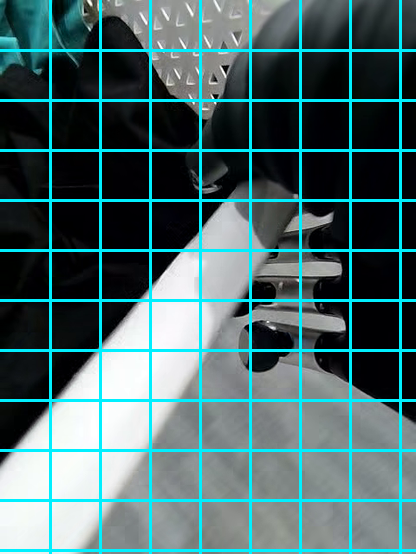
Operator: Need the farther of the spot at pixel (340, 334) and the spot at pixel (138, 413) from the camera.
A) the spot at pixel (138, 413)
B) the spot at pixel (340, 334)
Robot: B
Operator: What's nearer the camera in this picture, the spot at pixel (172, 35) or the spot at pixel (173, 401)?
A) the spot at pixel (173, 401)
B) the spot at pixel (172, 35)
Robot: A
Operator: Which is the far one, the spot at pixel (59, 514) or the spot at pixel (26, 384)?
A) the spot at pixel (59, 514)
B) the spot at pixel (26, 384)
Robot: B
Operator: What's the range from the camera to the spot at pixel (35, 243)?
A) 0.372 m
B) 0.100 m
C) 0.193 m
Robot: B
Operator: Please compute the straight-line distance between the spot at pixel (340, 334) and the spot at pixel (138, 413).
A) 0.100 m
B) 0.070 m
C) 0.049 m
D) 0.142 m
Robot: B
